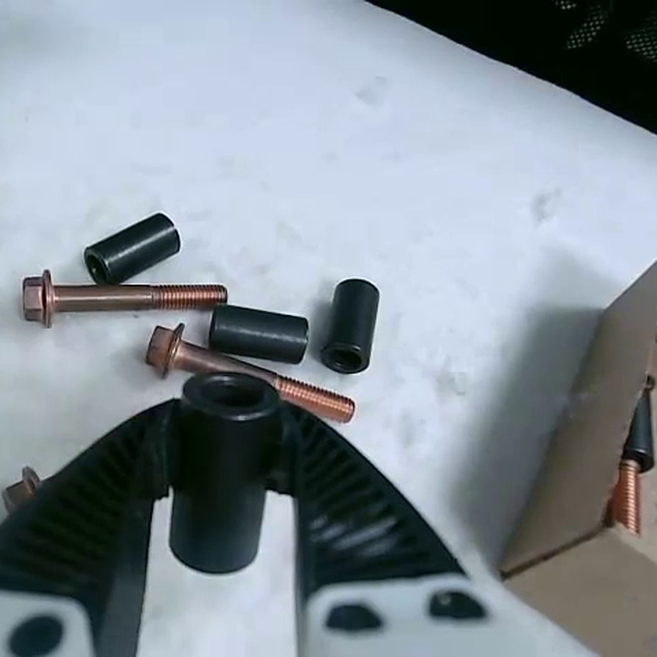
The true width of the upright black sleeve is 1.9 cm.
The longest measurement of the upright black sleeve is around 4.3 cm.
